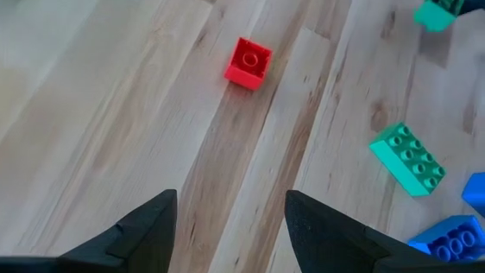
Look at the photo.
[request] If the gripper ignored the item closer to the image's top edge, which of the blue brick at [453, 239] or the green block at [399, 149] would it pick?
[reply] The blue brick
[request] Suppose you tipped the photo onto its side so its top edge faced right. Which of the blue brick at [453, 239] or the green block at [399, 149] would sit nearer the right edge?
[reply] The green block
